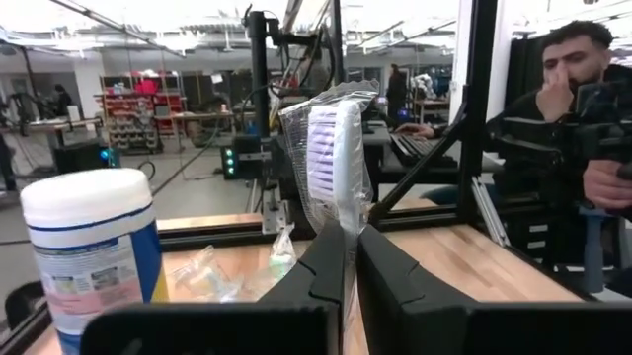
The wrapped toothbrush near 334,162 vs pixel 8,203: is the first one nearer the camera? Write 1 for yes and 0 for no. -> 1
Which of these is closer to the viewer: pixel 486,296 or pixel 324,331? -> Pixel 324,331
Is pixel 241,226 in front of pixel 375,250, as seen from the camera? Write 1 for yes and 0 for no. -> 0
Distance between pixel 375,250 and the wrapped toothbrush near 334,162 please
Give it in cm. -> 3.2 cm
